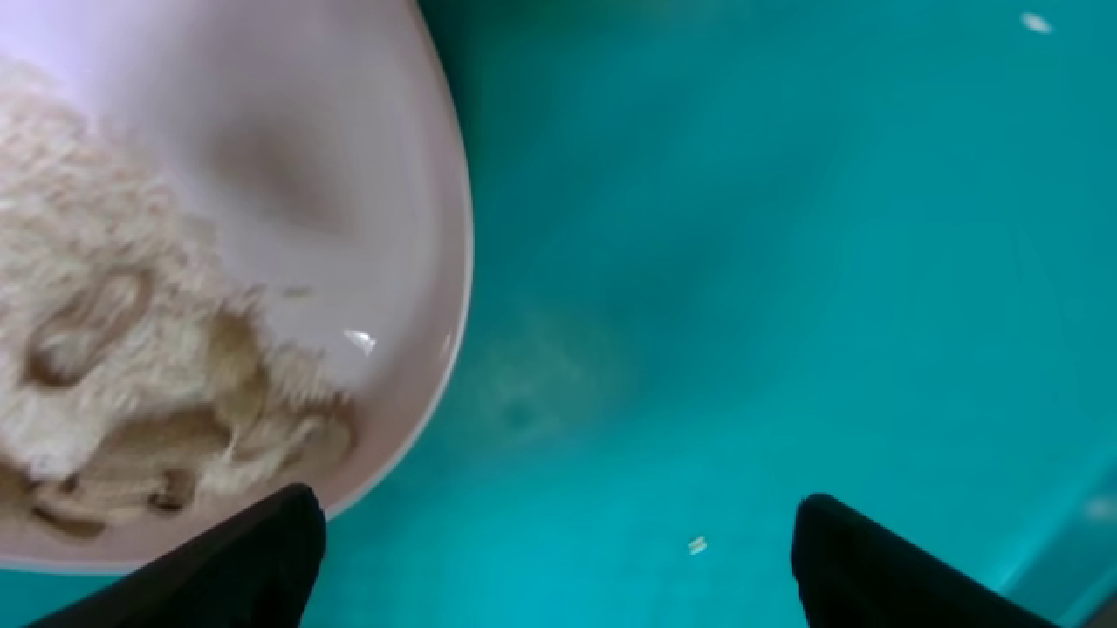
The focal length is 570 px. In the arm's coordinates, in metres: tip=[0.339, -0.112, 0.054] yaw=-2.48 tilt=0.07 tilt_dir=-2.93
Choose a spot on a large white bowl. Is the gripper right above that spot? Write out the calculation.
Large white bowl: pixel (177, 63)
Where the gripper would land: (542, 343)
Error right in the image ≈ -0.069 m
Error up in the image ≈ 0.066 m
Image right, in the arm's axes = (cos(yaw), sin(yaw)) = (cos(-2.48), sin(-2.48)) = (-0.789, -0.614)
Image up, in the arm's axes = (-sin(yaw), cos(yaw)) = (0.614, -0.789)
Move = error right × image right + error up × image up = -0.069 × (-0.789, -0.614) + 0.066 × (0.614, -0.789) = (0.095, -0.010) m
New position = tip + move = (0.339, -0.112) + (0.095, -0.010) = (0.434, -0.122) m
Distance to move = √(0.095² + (-0.010)²) = 0.096 m
Lined up (within 0.02 m)? 0.096 ≥ 0.02, so no
